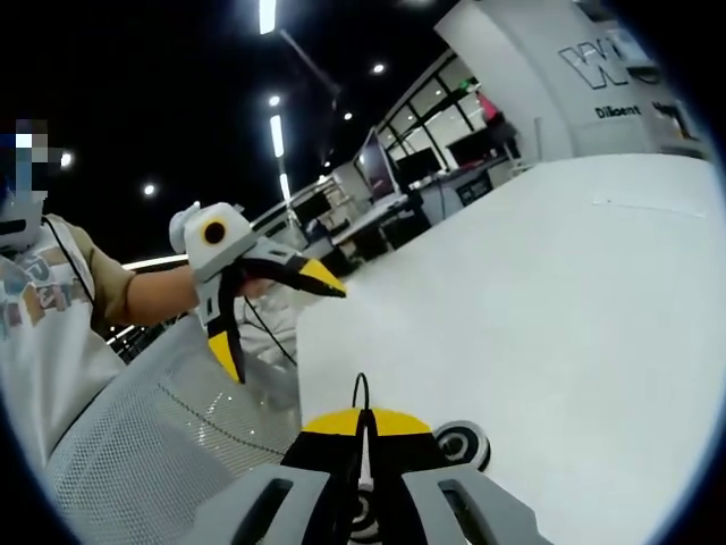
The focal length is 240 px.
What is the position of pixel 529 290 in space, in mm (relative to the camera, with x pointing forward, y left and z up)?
(218, -177, -3)

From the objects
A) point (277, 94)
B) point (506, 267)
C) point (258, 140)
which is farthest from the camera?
point (258, 140)

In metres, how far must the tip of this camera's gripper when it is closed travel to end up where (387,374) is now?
0.114

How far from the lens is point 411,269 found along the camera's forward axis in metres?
0.449

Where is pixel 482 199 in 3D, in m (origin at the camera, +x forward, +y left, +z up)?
(0.640, -0.356, 0.269)

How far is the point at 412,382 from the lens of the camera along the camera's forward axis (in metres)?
0.207

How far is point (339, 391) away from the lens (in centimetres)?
24.6

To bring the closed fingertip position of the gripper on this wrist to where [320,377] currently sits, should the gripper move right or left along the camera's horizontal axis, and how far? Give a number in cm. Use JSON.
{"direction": "left", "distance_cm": 6.2}

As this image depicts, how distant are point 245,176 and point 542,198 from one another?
3.869 metres

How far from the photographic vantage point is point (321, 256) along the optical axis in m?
3.343

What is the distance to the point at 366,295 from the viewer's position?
45.0cm

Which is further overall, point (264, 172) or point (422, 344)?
point (264, 172)

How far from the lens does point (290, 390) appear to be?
0.305m

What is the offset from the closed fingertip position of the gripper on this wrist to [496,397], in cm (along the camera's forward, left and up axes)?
(1.9, -9.1, -1.9)

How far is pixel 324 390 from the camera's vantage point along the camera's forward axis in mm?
261

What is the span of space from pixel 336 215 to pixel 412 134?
191.2cm

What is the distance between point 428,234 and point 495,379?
1.611 ft

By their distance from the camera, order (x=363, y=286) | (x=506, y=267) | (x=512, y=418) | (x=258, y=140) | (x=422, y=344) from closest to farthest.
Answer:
1. (x=512, y=418)
2. (x=422, y=344)
3. (x=506, y=267)
4. (x=363, y=286)
5. (x=258, y=140)

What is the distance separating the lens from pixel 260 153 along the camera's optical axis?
9.215 ft

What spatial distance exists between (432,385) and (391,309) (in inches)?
6.74

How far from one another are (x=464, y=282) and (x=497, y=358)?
5.95 inches

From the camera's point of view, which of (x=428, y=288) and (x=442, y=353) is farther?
(x=428, y=288)

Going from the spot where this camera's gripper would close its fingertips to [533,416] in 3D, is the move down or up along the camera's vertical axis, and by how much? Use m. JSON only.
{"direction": "down", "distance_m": 0.023}

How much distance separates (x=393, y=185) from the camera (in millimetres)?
653

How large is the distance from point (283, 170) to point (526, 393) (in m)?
4.292

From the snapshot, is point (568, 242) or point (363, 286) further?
point (363, 286)

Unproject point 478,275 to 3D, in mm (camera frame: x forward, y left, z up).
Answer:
(303, -152, 16)
